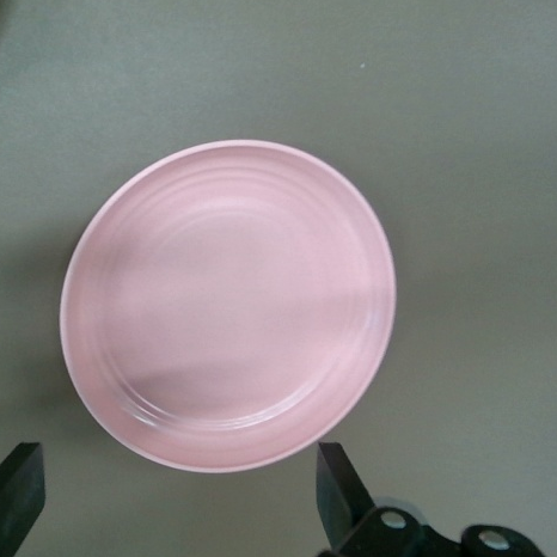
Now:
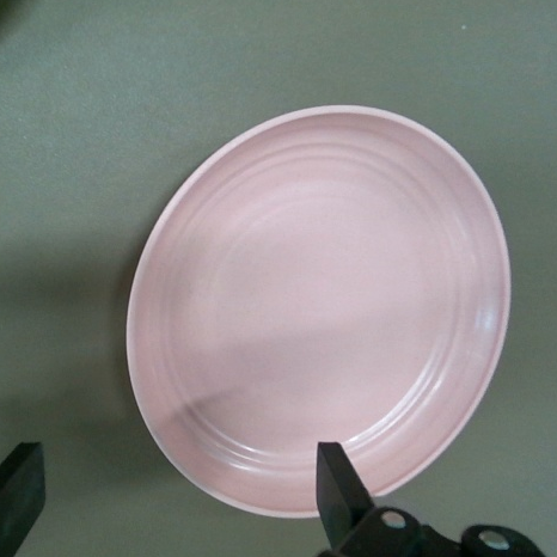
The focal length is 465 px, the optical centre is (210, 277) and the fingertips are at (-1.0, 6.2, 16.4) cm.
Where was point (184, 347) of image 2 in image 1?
[116, 332]
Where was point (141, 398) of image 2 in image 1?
[74, 372]
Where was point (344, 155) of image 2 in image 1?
[251, 177]
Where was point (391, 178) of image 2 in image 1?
[294, 196]
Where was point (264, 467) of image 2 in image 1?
[187, 432]
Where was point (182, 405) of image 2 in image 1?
[114, 379]
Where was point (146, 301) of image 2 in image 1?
[78, 296]
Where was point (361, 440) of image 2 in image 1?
[272, 412]
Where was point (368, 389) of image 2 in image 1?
[279, 370]
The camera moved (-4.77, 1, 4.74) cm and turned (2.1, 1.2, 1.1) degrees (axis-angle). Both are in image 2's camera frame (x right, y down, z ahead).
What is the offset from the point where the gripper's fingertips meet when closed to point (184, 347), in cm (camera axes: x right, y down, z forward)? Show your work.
In image 1: (116, 332)
Lens distortion: small
Corrected for the turn = (116, 332) rotated by (-2.1, -1.2, -1.1) degrees = (107, 352)
Parallax in x = 107 - 184 = -77 px
Pixels from centre = 107 - 210 = -103 px
Depth = (focal length * move right - pixels from centre * move ahead) / parallax = (465 * (-4.77) - (-103) * 4.74) / (-77) = (-2218.05 - (-488.22)) / (-77) = -1729.83 / (-77) = 22.5 cm
Right of the camera = (x - centre x) * depth / focal length = (184 - 210) * 22.5 / 465 = -1.3 cm
Down from the camera = (y - centre y) * depth / focal length = (347 - 277) * 22.5 / 465 = 3.4 cm
Offset = (right, down, depth) - fingertips = (-1.3, 3.4, 22.5) - (-1.0, 6.2, 16.4) = (-0.3, -2.8, 6.1) cm
Is that point where the fingertips would close? no
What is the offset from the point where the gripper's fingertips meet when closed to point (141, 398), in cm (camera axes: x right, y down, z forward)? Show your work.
In image 1: (74, 372)
Lens distortion: small
Corrected for the turn = (74, 372) rotated by (-2.1, -1.2, -1.1) degrees = (64, 393)
Parallax in x = 64 - 141 = -77 px
Pixels from centre = 64 - 210 = -146 px
Depth = (focal length * move right - pixels from centre * move ahead) / parallax = (465 * (-4.77) - (-146) * 4.74) / (-77) = (-2218.05 - (-692.04)) / (-77) = -1526.01 / (-77) = 19.8 cm
Right of the camera = (x - centre x) * depth / focal length = (141 - 210) * 19.8 / 465 = -2.9 cm
Down from the camera = (y - centre y) * depth / focal length = (398 - 277) * 19.8 / 465 = 5.2 cm
Offset = (right, down, depth) - fingertips = (-2.9, 5.2, 19.8) - (-1.0, 6.2, 16.4) = (-1.9, -1.0, 3.4) cm
Is that point where the fingertips would close? no
